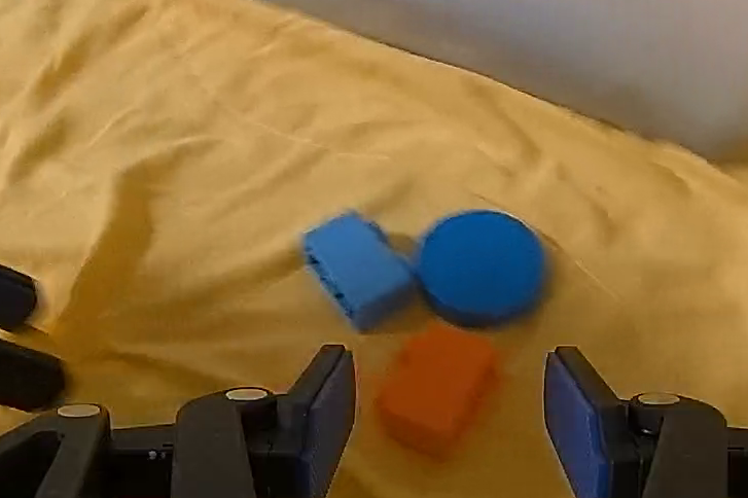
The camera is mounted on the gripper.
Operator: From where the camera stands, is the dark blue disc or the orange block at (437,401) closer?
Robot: The orange block.
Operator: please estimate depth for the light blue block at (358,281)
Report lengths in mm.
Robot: Roughly 209 mm.
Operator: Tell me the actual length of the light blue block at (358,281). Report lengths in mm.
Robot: Roughly 34 mm.
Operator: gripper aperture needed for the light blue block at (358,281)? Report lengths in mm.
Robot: Roughly 23 mm.
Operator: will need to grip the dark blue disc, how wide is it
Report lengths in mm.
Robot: Roughly 39 mm.
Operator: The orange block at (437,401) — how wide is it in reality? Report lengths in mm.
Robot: Roughly 26 mm.
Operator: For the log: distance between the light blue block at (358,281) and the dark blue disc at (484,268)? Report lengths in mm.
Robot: Roughly 36 mm.
